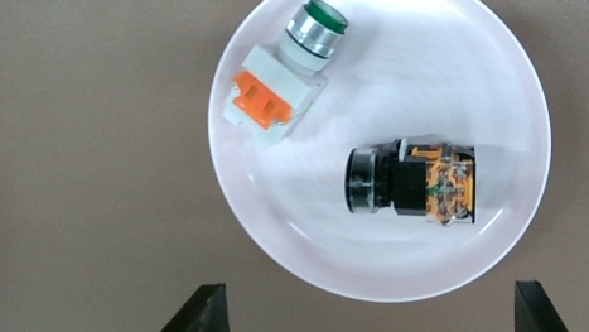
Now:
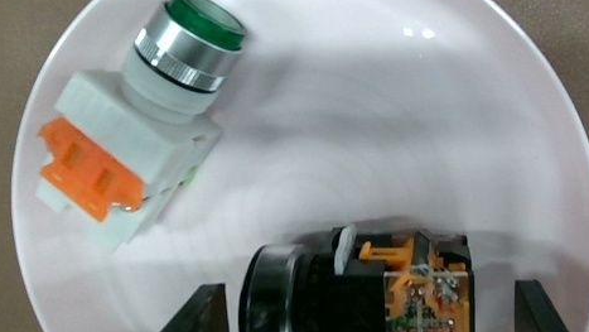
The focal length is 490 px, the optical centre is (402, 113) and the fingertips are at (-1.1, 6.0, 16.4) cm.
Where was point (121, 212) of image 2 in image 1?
[276, 125]
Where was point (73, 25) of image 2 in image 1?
[249, 17]
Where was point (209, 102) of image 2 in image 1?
[325, 64]
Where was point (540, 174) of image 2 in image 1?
[517, 113]
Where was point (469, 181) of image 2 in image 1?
[476, 115]
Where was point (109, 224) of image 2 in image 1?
[269, 132]
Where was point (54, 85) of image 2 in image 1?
[238, 51]
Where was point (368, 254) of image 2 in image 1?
[416, 153]
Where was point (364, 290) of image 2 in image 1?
[415, 169]
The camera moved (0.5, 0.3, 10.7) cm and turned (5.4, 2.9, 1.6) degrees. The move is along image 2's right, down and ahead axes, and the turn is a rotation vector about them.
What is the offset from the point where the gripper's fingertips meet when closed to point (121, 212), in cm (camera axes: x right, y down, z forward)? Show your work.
Match in image 1: (276, 125)
Lens distortion: small
Corrected for the turn = (276, 125) rotated by (-5.4, -2.9, -1.6) degrees = (249, 176)
Parallax in x = 249 − 121 = 128 px
Pixels from centre = 249 − 402 = -153 px
Depth = (focal length × move right − pixels from centre × move ahead) / parallax = (490 × 0.5 − (-153) × 10.7) / 128 = (245 − (-1637.1)) / 128 = 1882.1 / 128 = 14.7 cm
Right of the camera = (x − centre x) × depth / focal length = (121 − 402) × 14.7 / 490 = -8.4 cm
Down from the camera = (y − centre y) × depth / focal length = (212 − 113) × 14.7 / 490 = 3.0 cm
Offset = (right, down, depth) − fingertips = (-8.4, 3.0, 14.7) − (-1.1, 6.0, 16.4) = (-7.3, -3.0, -1.7) cm
Would closing now pinch that exact spot? no
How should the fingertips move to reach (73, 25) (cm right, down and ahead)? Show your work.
Match in image 1: (249, 17)
Lens distortion: small
Corrected for the turn = (249, 17) rotated by (-5.4, -2.9, -1.6) degrees = (222, 68)
Parallax in x = 222 − 73 = 149 px
Pixels from centre = 222 − 402 = -180 px
Depth = (focal length × move right − pixels from centre × move ahead) / parallax = (490 × 0.5 − (-180) × 10.7) / 149 = (245 − (-1926)) / 149 = 2171 / 149 = 14.6 cm
Right of the camera = (x − centre x) × depth / focal length = (73 − 402) × 14.6 / 490 = -9.8 cm
Down from the camera = (y − centre y) × depth / focal length = (25 − 113) × 14.6 / 490 = -2.6 cm
Offset = (right, down, depth) − fingertips = (-9.8, -2.6, 14.6) − (-1.1, 6.0, 16.4) = (-8.7, -8.6, -1.8) cm
Would closing now pinch that exact spot? no
